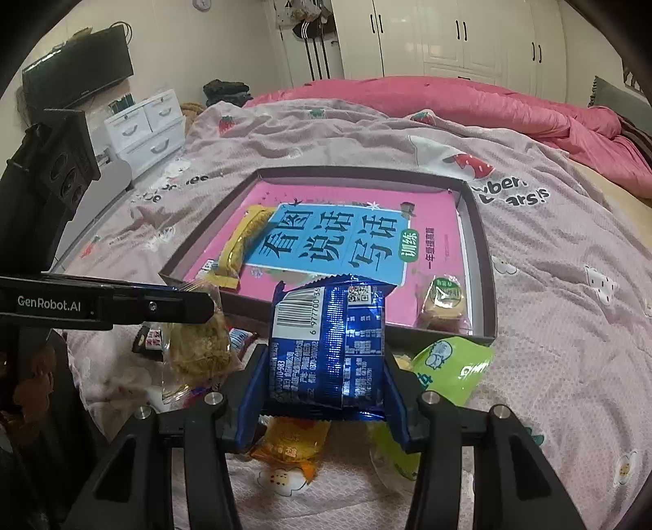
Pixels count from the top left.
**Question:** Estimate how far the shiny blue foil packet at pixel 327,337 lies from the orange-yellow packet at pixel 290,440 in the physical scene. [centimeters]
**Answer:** 7.5

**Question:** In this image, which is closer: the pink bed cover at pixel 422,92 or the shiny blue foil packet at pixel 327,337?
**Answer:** shiny blue foil packet

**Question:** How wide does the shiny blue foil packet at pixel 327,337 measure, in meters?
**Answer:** 0.049

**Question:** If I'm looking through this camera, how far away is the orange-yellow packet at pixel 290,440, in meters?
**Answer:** 0.125

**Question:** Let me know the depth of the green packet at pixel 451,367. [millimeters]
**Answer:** 115

